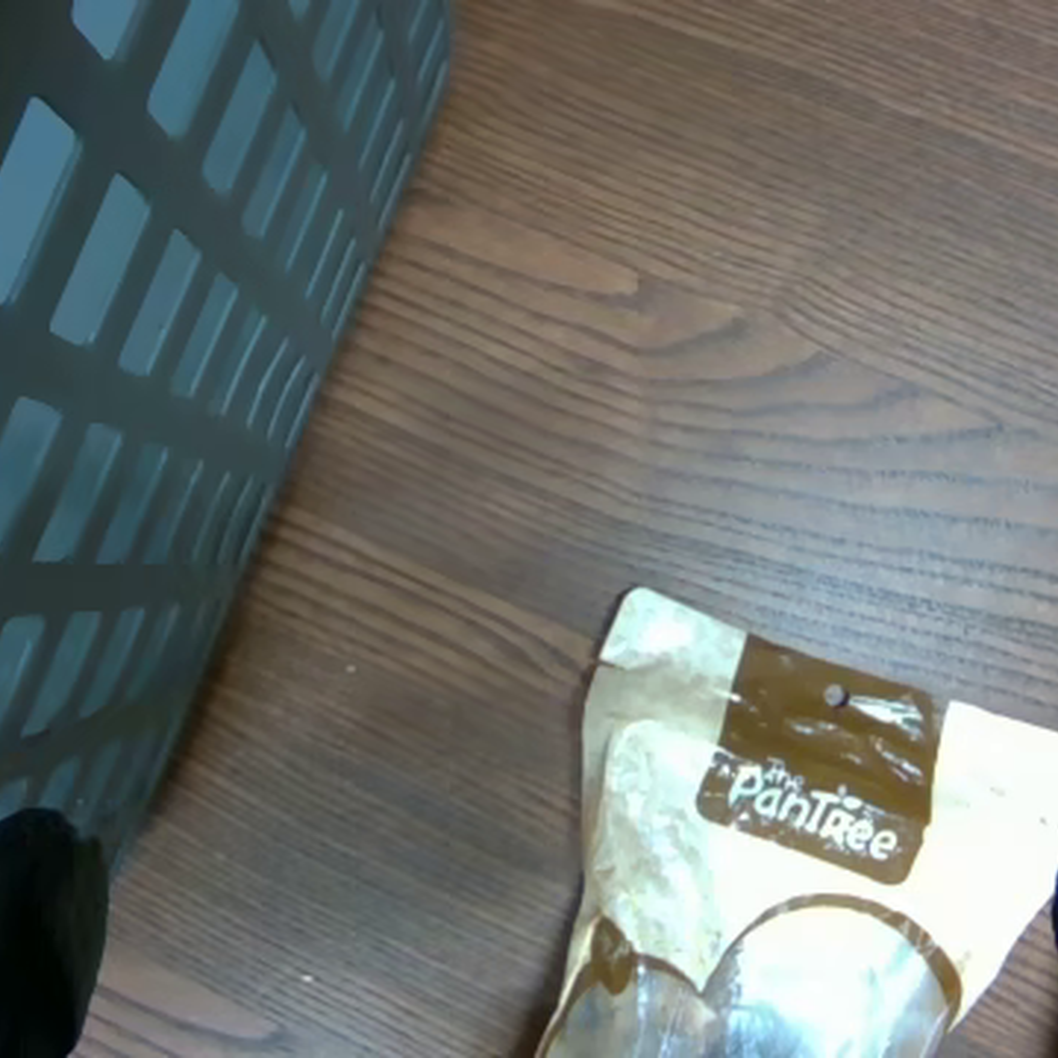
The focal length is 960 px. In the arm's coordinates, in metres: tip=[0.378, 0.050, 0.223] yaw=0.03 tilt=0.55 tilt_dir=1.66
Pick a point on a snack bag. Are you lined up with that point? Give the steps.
Snack bag: at (821, 847)
Spot straight below the gripper: (567, 697)
Offset right in the image ≈ 0.081 m
Offset up in the image ≈ -0.044 m
Image right, in the arm's axes = (cos(yaw), sin(yaw)) = (cos(0.03), sin(0.03)) = (1.000, 0.030)
Image up, in the arm's axes = (-sin(yaw), cos(yaw)) = (-0.030, 1.000)
Move = offset right × image right + offset up × image up = 0.081 × (1.000, 0.030) + (-0.044) × (-0.030, 1.000) = (0.082, -0.042) m
New position = tip + move = (0.378, 0.050) + (0.082, -0.042) = (0.460, 0.008) m
Distance to move = √(0.082² + (-0.042)²) = 0.092 m
Lined up (within 0.02 m)? 0.092 ≥ 0.02, so no
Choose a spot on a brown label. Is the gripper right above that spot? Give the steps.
Brown label: at (821, 774)
Spot straight below the gripper: (567, 697)
Offset right in the image ≈ 0.081 m
Offset up in the image ≈ -0.021 m
Image right, in the arm's axes = (cos(yaw), sin(yaw)) = (cos(0.03), sin(0.03)) = (1.000, 0.030)
Image up, in the arm's axes = (-sin(yaw), cos(yaw)) = (-0.030, 1.000)
Move = offset right × image right + offset up × image up = 0.081 × (1.000, 0.030) + (-0.021) × (-0.030, 1.000) = (0.082, -0.019) m
New position = tip + move = (0.378, 0.050) + (0.082, -0.019) = (0.460, 0.031) m
Distance to move = √(0.082² + (-0.019)²) = 0.084 m
Lined up (within 0.02 m)? 0.084 ≥ 0.02, so no
